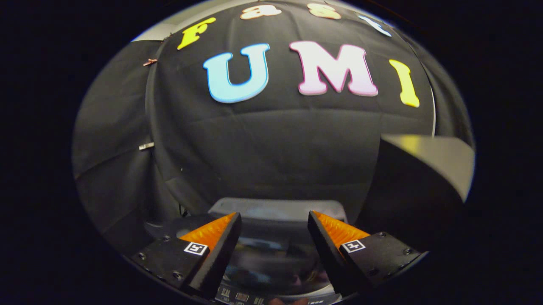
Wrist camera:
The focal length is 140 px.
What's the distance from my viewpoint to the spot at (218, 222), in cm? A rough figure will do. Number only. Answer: 12
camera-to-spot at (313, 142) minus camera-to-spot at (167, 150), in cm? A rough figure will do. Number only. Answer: -13
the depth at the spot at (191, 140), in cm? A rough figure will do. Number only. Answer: 62
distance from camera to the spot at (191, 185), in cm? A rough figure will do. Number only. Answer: 75
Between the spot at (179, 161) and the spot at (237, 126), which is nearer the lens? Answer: spot at (237, 126)
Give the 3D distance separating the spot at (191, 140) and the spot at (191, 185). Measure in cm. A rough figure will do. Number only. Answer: 34
